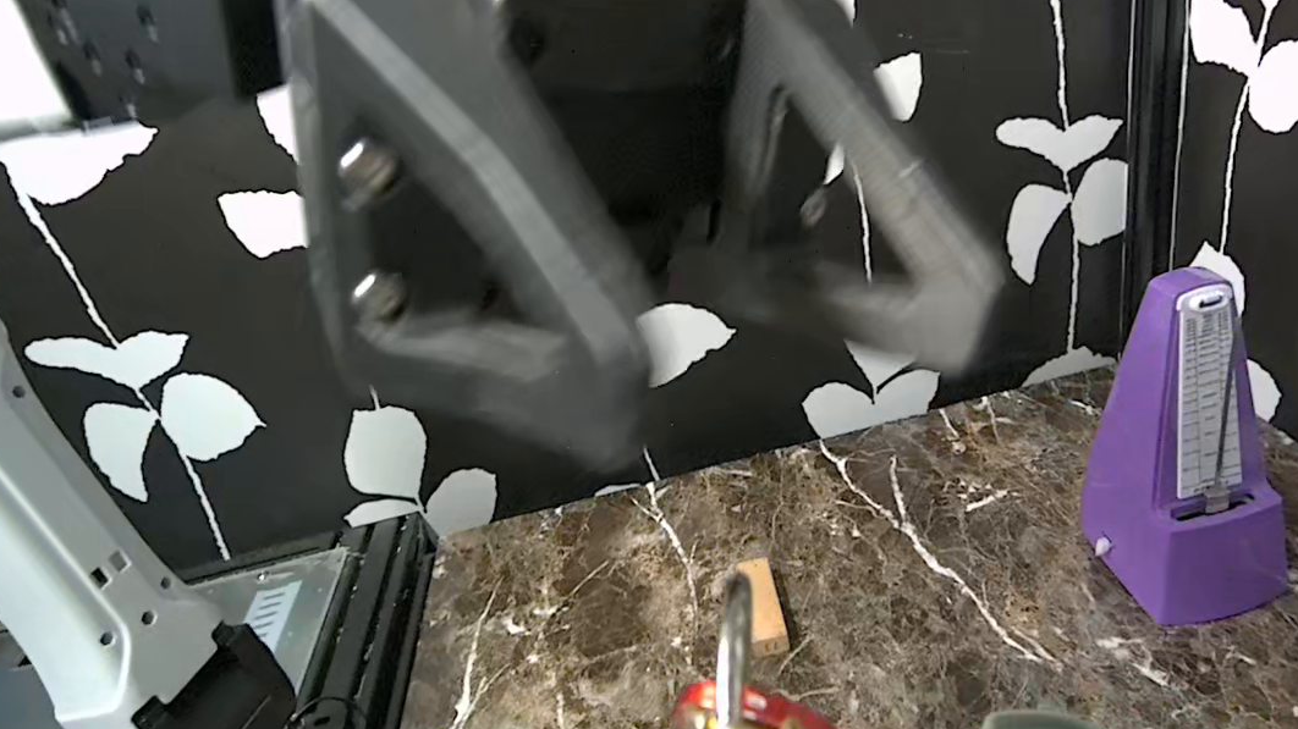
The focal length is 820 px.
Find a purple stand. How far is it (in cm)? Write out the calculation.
Location: (1203, 569)
Edge pixels: (1133, 325), (1208, 620)
Span in the image = sqrt((1208 - 1133)**2 + (620 - 325)**2) = 304 px
Real span ~ 17.8 cm
Depth = focal length * real span / span in the image = 820 * 17.8 / 304 = 48.0 cm
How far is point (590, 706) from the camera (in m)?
0.542
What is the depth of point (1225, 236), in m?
0.689
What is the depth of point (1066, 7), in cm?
68.8
